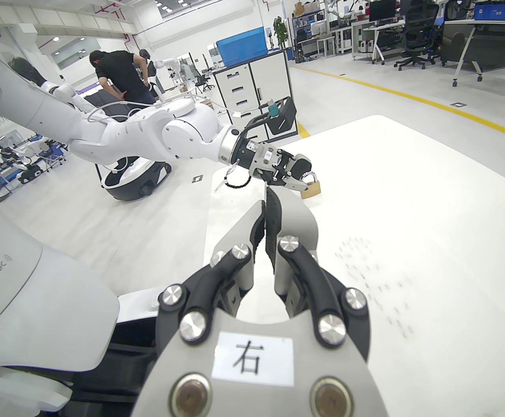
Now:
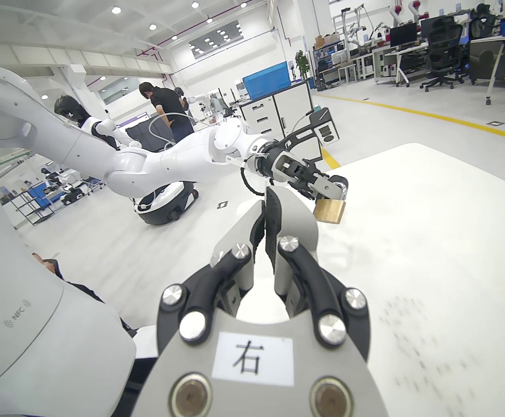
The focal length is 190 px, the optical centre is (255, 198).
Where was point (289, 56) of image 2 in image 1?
[267, 21]
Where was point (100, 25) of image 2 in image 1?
out of view
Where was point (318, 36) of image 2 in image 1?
[298, 3]
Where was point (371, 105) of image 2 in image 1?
[347, 81]
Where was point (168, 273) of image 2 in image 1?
[143, 247]
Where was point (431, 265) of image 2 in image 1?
[379, 213]
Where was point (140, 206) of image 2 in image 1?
[108, 180]
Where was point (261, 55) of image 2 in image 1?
[237, 18]
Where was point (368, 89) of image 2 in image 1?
[345, 65]
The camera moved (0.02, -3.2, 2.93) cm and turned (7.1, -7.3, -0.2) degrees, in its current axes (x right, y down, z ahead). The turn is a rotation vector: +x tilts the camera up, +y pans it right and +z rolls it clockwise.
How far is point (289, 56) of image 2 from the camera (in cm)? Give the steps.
Same point in image 1: (267, 21)
Lens distortion: too large to triangulate
Depth ~ 598.8 cm
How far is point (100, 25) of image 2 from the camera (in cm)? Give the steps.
Same point in image 1: out of view, so can't triangulate
Depth ~ 376.3 cm
